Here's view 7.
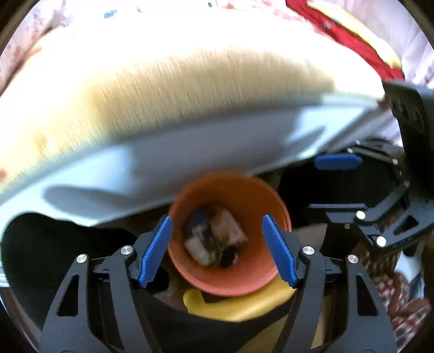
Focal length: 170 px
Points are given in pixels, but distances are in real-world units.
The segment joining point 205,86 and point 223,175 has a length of 208 millimeters.
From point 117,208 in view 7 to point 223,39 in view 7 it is 384 millimeters.
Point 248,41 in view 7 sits 98 millimeters from the camera.
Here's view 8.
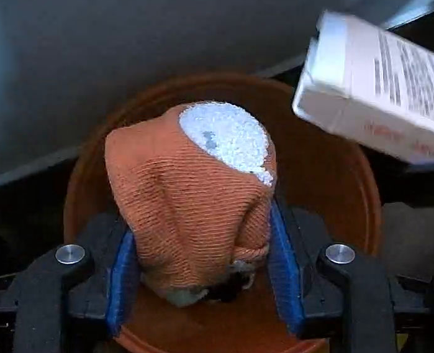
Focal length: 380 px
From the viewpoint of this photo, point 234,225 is 99 millimeters away.
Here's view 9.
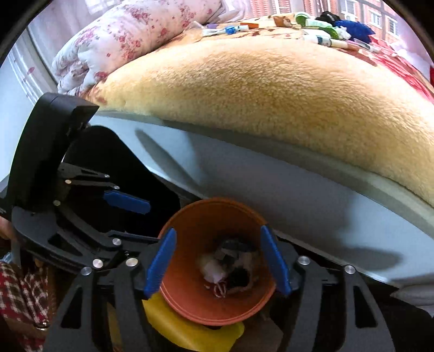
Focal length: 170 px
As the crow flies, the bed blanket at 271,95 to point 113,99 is 251 millimeters.
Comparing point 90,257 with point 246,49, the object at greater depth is point 246,49.
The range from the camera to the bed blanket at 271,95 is 97 millimeters.
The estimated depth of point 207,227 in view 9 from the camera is 397 millimeters.
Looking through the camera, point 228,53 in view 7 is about 96 millimeters away.
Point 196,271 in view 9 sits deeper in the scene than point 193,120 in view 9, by 255 millimeters.
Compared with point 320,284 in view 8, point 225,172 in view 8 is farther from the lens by 22 millimeters.
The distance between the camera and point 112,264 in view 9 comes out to 72 millimeters.
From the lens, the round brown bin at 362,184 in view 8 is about 298 millimeters away.
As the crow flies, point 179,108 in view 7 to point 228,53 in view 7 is 56 millimeters.
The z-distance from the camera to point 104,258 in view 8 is 86 millimeters.
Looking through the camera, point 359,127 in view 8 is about 113 millimeters away.
